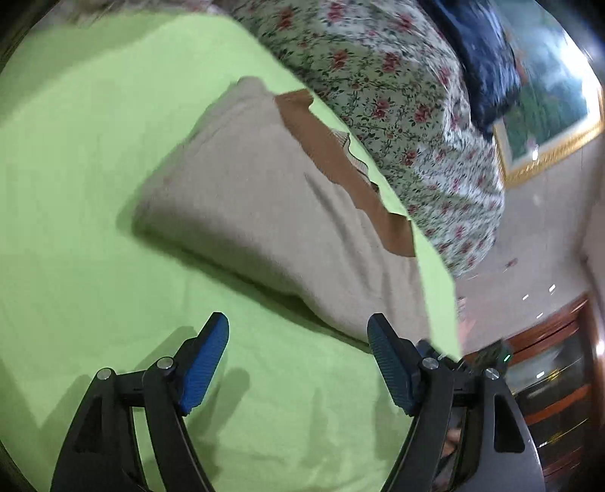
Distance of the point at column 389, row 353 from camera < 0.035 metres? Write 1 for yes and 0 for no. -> 0
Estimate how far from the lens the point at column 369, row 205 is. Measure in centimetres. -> Close to 38.5 centimetres.
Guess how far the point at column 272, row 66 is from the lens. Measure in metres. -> Approximately 0.313 metres.
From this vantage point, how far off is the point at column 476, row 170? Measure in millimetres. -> 551 millimetres or so.
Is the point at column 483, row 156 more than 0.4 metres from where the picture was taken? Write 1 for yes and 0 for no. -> 1
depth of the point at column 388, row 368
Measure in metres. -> Roughly 0.083 metres.
